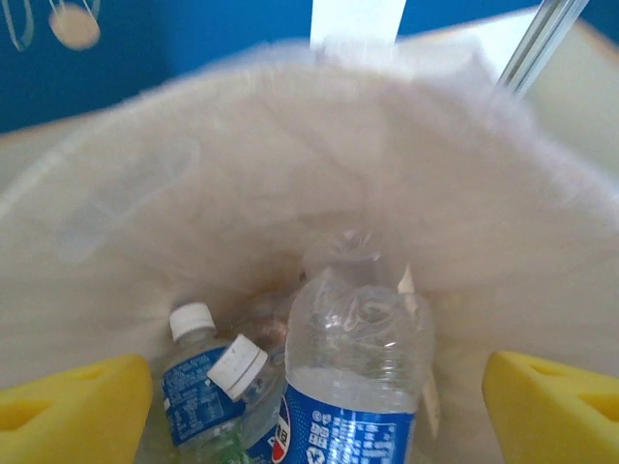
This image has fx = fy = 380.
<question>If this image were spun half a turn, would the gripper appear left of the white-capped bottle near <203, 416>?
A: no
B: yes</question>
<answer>B</answer>
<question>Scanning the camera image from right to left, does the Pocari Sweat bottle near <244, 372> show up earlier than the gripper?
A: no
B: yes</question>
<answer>A</answer>
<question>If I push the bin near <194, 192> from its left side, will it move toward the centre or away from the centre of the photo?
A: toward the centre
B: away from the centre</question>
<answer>A</answer>
